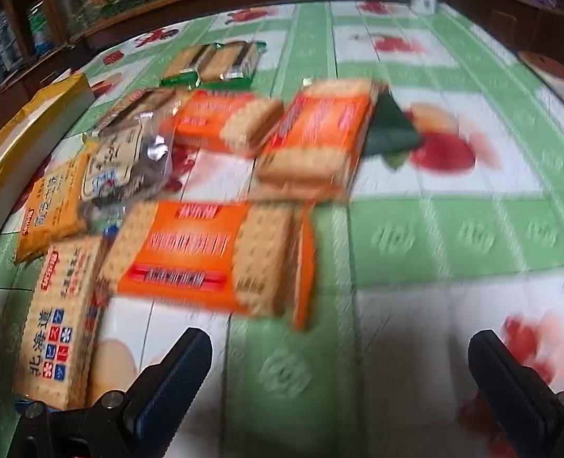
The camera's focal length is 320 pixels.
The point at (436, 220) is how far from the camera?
16.8cm
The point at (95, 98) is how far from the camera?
35.4cm
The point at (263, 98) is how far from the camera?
23.5cm
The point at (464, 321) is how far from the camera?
13.0cm
